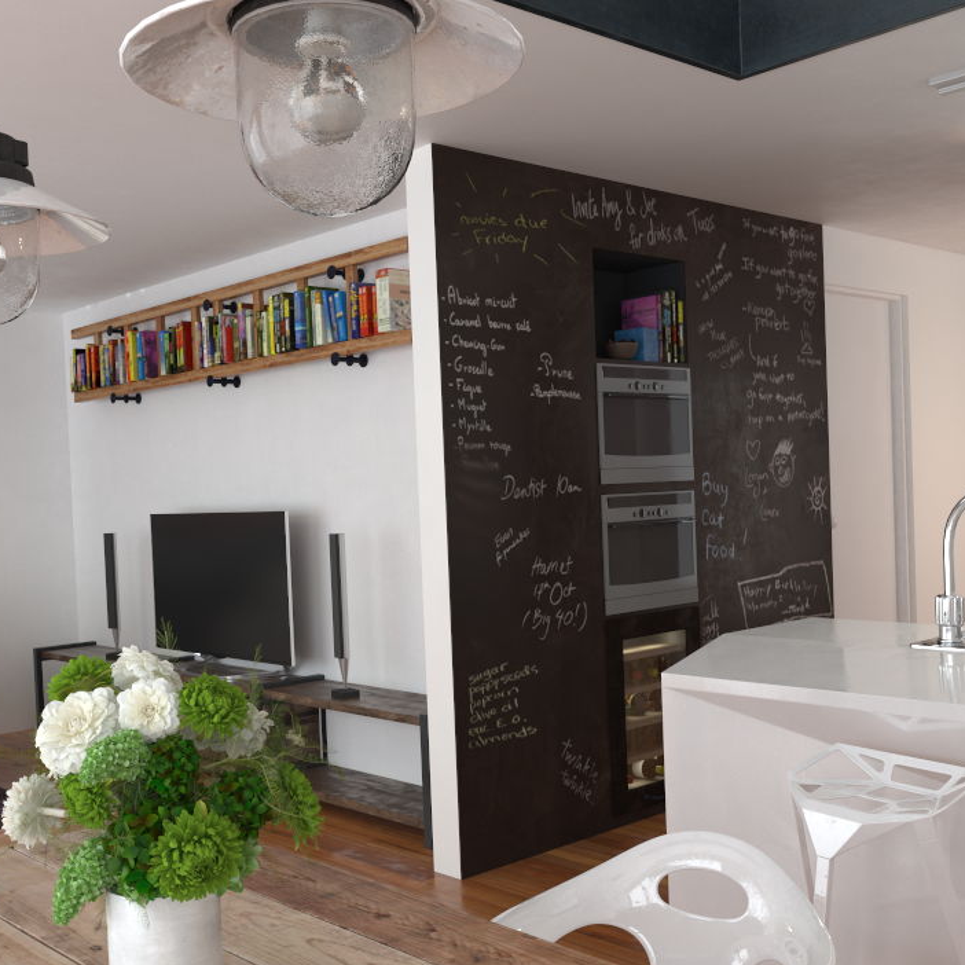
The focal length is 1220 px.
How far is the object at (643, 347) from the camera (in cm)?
495.1
